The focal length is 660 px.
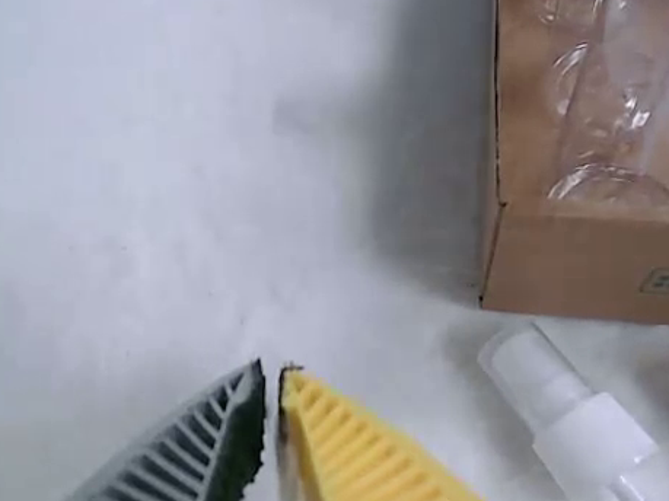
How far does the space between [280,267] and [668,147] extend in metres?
0.114

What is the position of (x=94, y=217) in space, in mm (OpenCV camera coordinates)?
(-75, -10, 203)

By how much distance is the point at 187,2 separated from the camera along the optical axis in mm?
240

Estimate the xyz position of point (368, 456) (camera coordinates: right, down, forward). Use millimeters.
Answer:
(5, 33, 105)

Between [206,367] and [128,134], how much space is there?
8.7 cm

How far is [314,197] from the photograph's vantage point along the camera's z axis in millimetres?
197

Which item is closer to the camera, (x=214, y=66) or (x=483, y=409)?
(x=483, y=409)

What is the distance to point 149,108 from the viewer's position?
0.220 m

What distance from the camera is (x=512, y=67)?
0.208 metres

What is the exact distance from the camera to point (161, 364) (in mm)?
179

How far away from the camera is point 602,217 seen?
0.127 meters

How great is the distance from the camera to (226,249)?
0.633 feet

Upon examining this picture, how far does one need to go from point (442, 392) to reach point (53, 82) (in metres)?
0.171

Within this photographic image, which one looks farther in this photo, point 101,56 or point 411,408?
point 101,56

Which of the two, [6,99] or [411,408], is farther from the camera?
[6,99]

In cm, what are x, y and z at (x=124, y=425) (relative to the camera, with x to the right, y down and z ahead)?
(-5.6, 4.7, 17.3)

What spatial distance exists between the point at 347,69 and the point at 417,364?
4.00 inches

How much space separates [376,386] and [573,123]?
0.097m

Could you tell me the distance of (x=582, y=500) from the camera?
0.498 ft

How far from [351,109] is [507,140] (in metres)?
0.049

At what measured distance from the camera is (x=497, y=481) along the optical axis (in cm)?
15.7
